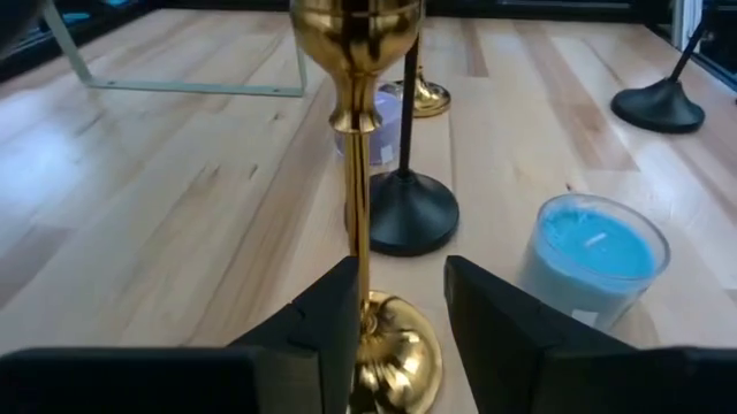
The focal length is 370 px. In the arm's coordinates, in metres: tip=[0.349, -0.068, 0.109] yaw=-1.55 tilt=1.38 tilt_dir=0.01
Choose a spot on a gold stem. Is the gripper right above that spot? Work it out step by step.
Gold stem: pixel (357, 139)
Going straight down, the gripper lands at: (390, 398)
Gap right in the image ~ -0.016 m
Gap up in the image ~ -0.003 m
Image right, in the arm's axes = (cos(yaw), sin(yaw)) = (cos(-1.55), sin(-1.55)) = (0.021, -1.000)
Image up, in the arm's axes = (-sin(yaw), cos(yaw)) = (1.000, 0.021)
Move = gap right * image right + gap up * image up = -0.016 * (0.021, -1.000) + (-0.003) * (1.000, 0.021) = (-0.003, 0.016) m
New position = tip + move = (0.349, -0.068) + (-0.003, 0.016) = (0.346, -0.052) m
Length of the move = sqrt((-0.003)**2 + 0.016**2) = 0.016 m
Lined up (within 0.02 m)? 0.016 < 0.02, so yes
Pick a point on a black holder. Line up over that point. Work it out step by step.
Black holder: pixel (416, 213)
Going straight down, the gripper lands at: (390, 398)
Gap right in the image ~ 0.017 m
Gap up in the image ~ 0.098 m
Image right, in the arm's axes = (cos(yaw), sin(yaw)) = (cos(-1.55), sin(-1.55)) = (0.021, -1.000)
Image up, in the arm's axes = (-sin(yaw), cos(yaw)) = (1.000, 0.021)
Move = gap right * image right + gap up * image up = 0.017 * (0.021, -1.000) + 0.098 * (1.000, 0.021) = (0.098, -0.015) m
New position = tip + move = (0.349, -0.068) + (0.098, -0.015) = (0.447, -0.083) m
Length of the move = sqrt(0.098**2 + (-0.015)**2) = 0.099 m
Already lined up (within 0.02 m)? 0.099 >= 0.02, so no
